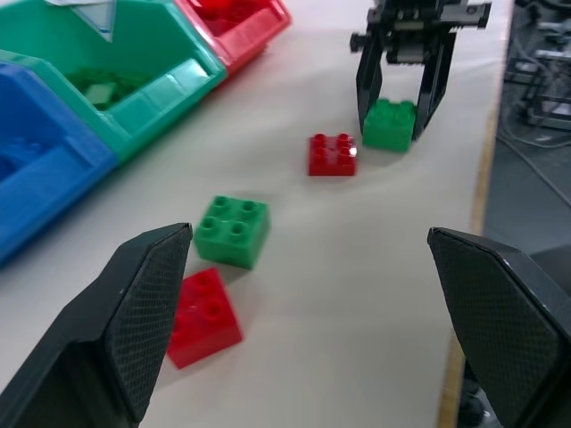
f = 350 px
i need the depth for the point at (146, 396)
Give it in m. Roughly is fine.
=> 0.07 m
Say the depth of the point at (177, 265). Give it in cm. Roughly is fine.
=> 9 cm
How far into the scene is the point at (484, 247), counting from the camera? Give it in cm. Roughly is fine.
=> 8 cm
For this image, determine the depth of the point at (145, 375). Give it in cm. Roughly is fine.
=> 7 cm
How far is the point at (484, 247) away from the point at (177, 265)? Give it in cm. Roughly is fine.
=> 7 cm
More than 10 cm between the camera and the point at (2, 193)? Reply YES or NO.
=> YES
